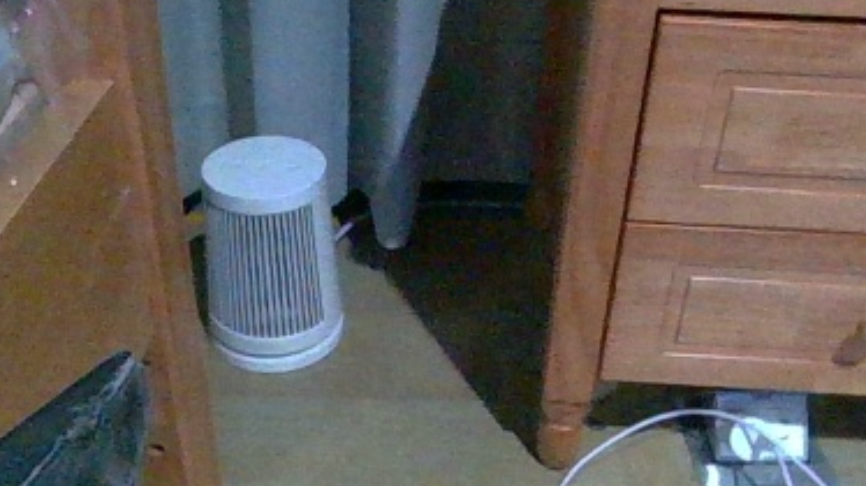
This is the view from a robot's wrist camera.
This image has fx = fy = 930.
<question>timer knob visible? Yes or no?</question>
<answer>No.</answer>
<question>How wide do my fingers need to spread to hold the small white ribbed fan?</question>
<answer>114mm.</answer>
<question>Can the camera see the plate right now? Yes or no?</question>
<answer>No.</answer>
